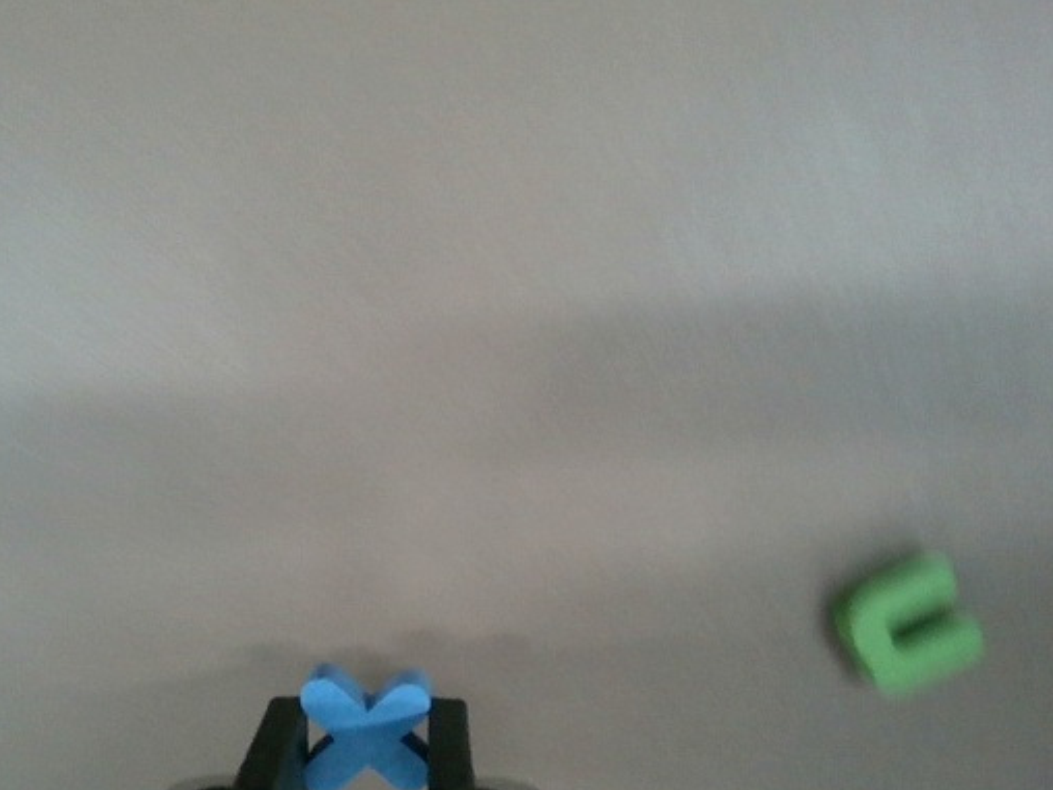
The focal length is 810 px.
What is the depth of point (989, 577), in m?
0.171
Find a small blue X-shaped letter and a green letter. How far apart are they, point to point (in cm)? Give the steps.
Small blue X-shaped letter: pixel (365, 708), depth ≈ 15.5 cm
Green letter: pixel (908, 623), depth ≈ 17.0 cm
Gap in the image plane ≈ 11.6 cm
Depth gap = 17.0 - 15.5 = 1.5 cm
Straight-line distance = sqrt(gap in the image plane^2 + depth gap^2) = sqrt(11.6^2 + 1.5^2) = 11.7 cm
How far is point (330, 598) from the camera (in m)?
0.178
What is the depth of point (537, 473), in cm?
17.1
